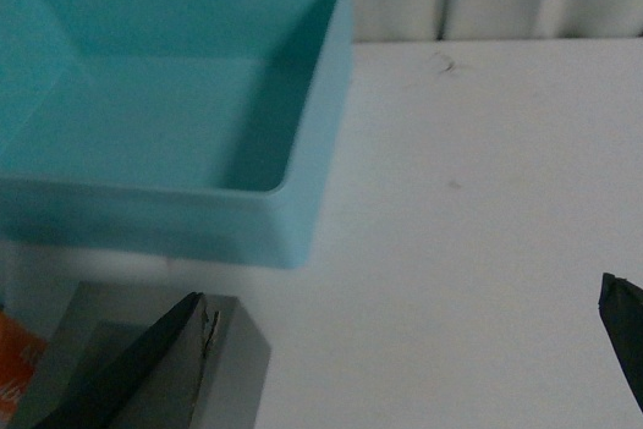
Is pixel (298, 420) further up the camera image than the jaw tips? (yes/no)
No.
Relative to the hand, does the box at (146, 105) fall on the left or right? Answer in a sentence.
With respect to the fingers, the box at (146, 105) is located on the left.
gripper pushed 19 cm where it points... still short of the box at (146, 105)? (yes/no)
Yes.
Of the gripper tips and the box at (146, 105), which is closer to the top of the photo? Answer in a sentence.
The box at (146, 105) is nearer the top of the photo than the gripper tips.
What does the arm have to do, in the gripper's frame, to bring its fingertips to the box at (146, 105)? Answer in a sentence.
The TCP reaches the box at (146, 105) after a tool-frame translation of 20.0 cm to the left, 9.5 cm down and 36.5 cm forward.
